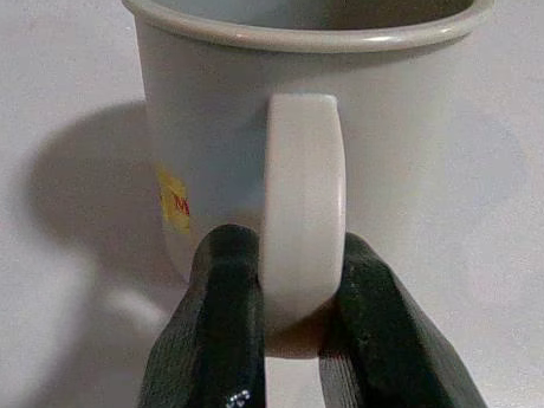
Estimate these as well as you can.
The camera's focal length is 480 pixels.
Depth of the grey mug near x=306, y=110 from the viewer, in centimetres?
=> about 8.8 centimetres
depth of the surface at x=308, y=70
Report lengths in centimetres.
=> about 8.9 centimetres
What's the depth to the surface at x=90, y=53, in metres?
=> about 0.205 metres
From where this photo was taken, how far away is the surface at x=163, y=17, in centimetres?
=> about 9.4 centimetres
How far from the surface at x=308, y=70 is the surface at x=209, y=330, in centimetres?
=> about 5.1 centimetres
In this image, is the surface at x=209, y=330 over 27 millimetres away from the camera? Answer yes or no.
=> yes
